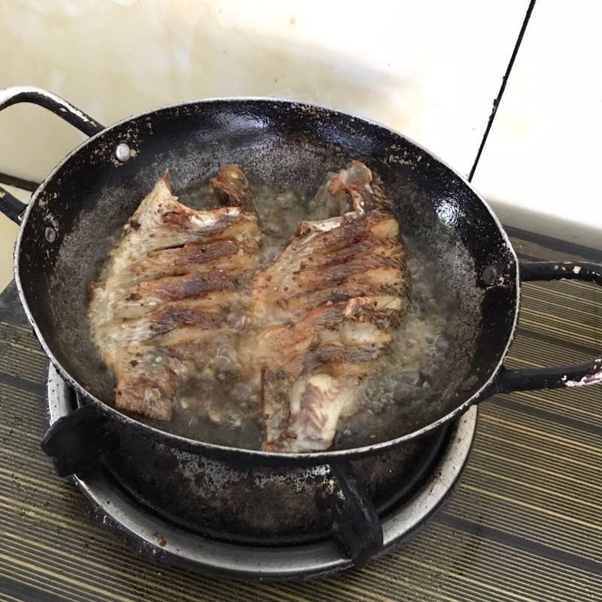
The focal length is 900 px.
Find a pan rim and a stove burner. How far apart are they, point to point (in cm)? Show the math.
Pan rim: pixel (243, 450), depth ≈ 49.9 cm
Stove burner: pixel (264, 555), depth ≈ 56.7 cm
Difference in the image plane ≈ 7.8 cm
Depth difference = 56.7 − 49.9 = 6.8 cm
Straight-line distance = √(difference in the image plane² + depth difference²) = √(7.8² + 6.8²) = 10.3 cm
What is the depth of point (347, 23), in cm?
68.0
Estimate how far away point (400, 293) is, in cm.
61.7
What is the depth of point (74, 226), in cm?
63.4
